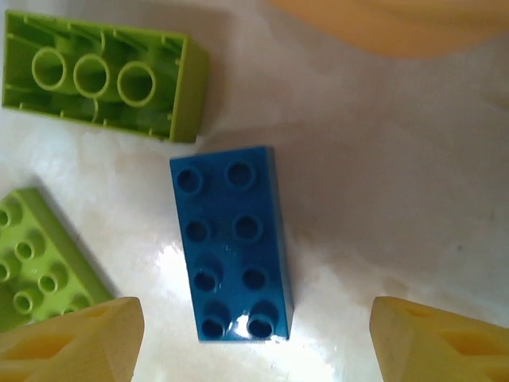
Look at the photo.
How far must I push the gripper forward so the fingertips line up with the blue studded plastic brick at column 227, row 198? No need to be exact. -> That'd be 2 centimetres.
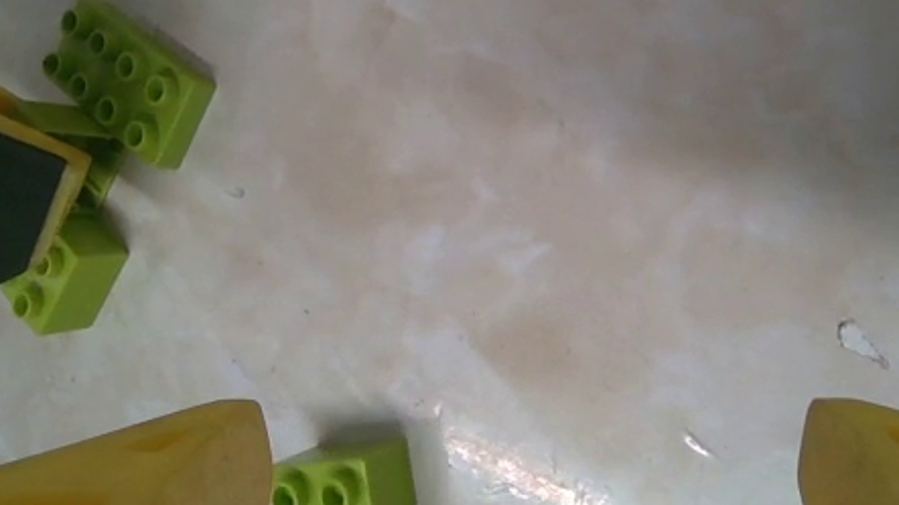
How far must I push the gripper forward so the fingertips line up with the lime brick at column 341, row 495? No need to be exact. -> That'd be 7 centimetres.
